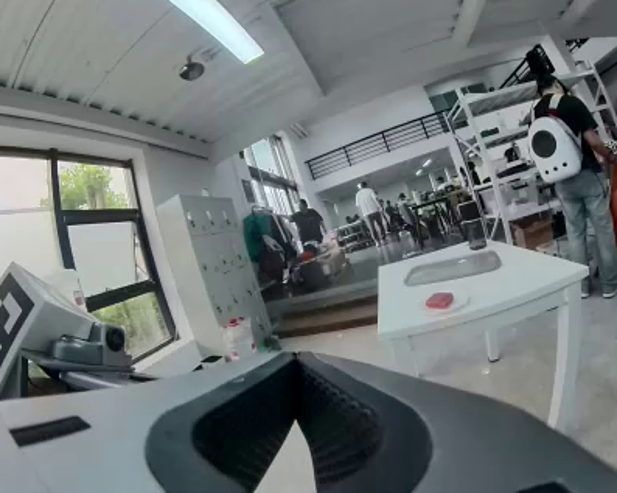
Estimate the distance from the camera to the surface at (x=149, y=272). Tell me briefly.

Close to 7.7 feet.

i need the depth for the surface at (x=494, y=216)
Tell me briefly.

It's about 7.1 feet away.

how far apart the surface at (x=171, y=204) and the surface at (x=272, y=313)
Tell me briefly.

6.9 feet or so.

